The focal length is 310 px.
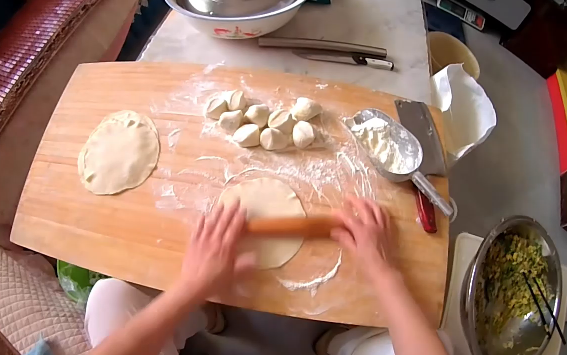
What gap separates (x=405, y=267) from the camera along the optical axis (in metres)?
0.54

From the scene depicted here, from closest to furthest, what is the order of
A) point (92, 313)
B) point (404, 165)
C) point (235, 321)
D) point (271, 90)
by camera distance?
point (92, 313)
point (404, 165)
point (271, 90)
point (235, 321)

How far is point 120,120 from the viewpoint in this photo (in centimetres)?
58.8

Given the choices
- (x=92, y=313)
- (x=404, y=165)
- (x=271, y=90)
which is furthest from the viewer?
(x=271, y=90)

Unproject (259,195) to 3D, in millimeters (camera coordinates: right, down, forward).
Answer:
(-43, 32, 555)

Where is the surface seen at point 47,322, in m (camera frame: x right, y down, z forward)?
(-0.550, 0.329, 0.502)

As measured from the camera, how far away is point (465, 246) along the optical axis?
0.59 m

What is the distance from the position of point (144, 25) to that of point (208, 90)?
2.606 feet

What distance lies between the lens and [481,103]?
71.4 centimetres

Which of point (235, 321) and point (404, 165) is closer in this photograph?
point (404, 165)

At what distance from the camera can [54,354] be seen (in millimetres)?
450

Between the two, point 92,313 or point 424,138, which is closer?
point 92,313

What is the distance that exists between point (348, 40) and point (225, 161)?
471 millimetres

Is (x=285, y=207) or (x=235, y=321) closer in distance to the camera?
(x=285, y=207)

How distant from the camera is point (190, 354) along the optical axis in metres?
0.85

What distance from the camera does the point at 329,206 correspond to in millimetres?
561

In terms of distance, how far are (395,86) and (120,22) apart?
1.03 meters

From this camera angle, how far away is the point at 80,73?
65.0cm

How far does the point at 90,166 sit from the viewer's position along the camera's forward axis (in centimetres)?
54.0

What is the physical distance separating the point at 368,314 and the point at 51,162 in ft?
2.43

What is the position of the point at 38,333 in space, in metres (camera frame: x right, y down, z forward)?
(-0.559, 0.345, 0.467)

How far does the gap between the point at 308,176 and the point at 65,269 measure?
0.72 meters

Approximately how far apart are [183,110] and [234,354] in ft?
2.47
